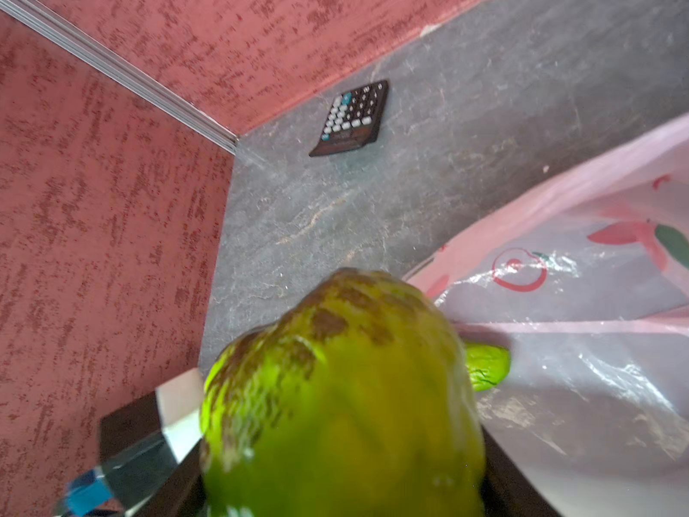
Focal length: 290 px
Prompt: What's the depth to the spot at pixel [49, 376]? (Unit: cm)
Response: Around 49.0 centimeters

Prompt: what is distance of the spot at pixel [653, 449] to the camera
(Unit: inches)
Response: Around 9.5 inches

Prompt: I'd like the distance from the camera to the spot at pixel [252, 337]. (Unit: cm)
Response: Around 7.3 centimeters

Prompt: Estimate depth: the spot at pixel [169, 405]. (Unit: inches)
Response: Around 5.3 inches

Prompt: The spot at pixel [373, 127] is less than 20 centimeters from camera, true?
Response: No

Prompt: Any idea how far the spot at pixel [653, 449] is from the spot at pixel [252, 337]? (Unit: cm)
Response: Around 34.3 centimeters

